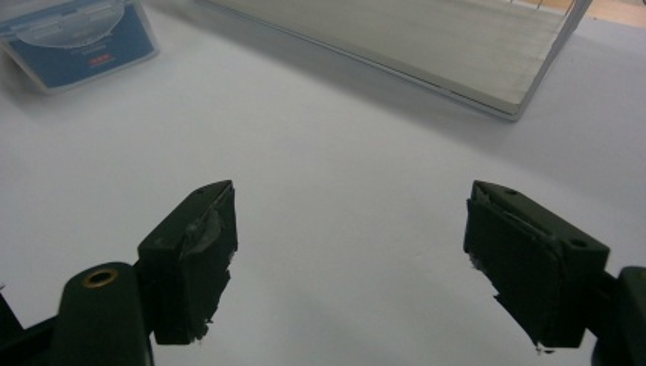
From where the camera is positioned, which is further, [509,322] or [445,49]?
[445,49]

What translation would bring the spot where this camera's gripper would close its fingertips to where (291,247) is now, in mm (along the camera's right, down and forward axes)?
(-27, 30, 88)

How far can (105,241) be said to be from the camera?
0.210 metres

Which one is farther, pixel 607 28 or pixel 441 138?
pixel 607 28

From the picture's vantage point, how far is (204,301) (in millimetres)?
76

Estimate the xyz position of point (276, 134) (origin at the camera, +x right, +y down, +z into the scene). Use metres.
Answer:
(-0.035, -0.038, 0.258)

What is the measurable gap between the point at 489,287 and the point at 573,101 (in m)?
0.179

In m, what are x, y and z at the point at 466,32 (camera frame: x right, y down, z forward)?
(0.133, -0.139, 0.302)

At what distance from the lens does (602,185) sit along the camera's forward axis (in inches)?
8.27

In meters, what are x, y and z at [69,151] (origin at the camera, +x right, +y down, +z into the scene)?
(-0.199, -0.025, 0.259)

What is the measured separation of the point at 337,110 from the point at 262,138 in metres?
0.065

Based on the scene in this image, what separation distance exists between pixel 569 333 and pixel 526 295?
1.0cm

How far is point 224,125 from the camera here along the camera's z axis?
0.882 feet

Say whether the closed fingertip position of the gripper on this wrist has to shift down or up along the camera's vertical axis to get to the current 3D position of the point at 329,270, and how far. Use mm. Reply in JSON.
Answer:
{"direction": "down", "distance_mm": 41}

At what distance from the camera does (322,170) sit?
0.234 metres

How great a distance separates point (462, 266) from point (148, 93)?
29.2 cm

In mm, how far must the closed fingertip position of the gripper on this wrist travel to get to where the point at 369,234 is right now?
94

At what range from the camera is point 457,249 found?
7.54 inches

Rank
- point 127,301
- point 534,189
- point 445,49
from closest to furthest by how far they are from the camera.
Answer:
point 127,301, point 534,189, point 445,49

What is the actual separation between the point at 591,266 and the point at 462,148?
0.594 feet

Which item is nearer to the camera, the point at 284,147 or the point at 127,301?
the point at 127,301

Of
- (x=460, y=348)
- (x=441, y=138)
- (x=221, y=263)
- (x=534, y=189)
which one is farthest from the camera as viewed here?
(x=441, y=138)

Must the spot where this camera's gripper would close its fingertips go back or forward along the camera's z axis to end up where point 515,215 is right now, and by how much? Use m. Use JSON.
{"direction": "back", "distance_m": 0.032}

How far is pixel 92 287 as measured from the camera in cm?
6.2

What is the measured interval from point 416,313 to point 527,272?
0.353 feet

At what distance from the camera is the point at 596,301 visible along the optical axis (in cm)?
6.7

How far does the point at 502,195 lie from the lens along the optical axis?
0.286ft
